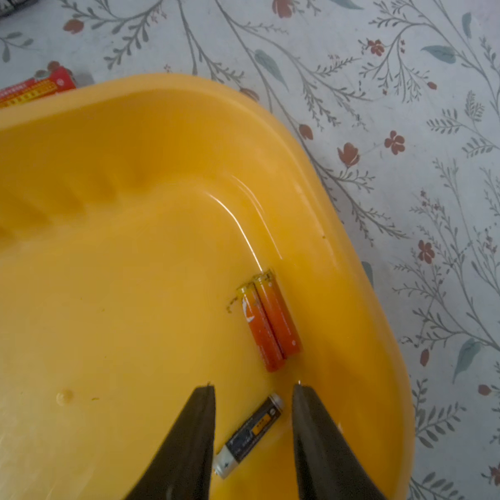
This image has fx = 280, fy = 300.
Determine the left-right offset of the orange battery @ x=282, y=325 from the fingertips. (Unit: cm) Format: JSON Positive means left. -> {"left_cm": -1.5}
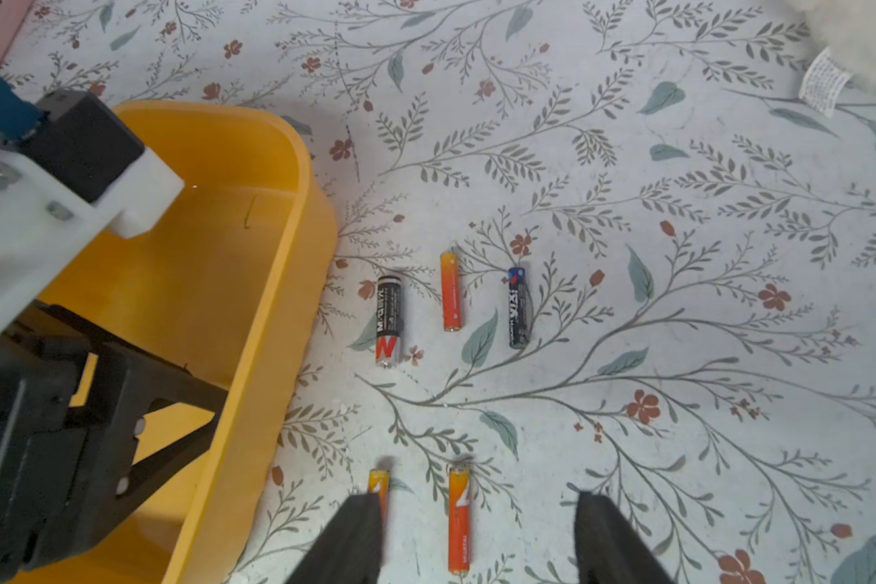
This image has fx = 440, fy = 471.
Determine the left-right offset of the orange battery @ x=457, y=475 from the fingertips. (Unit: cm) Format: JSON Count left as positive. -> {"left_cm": 1.1}
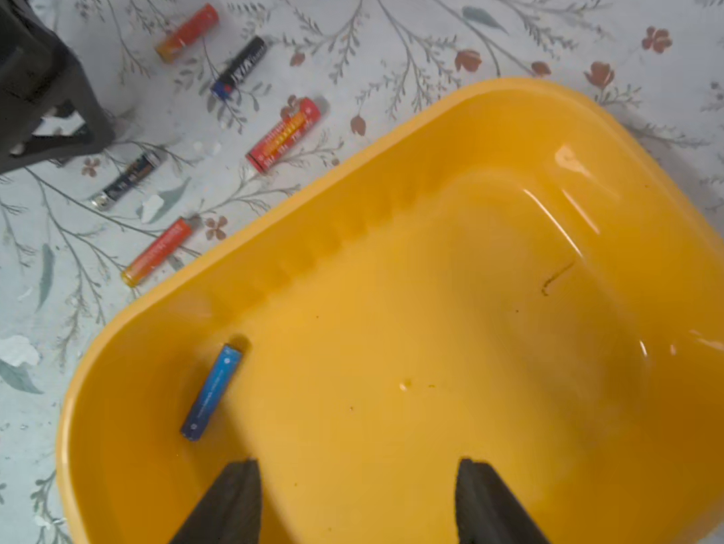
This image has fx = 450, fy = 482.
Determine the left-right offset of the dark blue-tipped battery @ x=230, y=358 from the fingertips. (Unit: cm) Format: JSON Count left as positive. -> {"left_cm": 6.3}
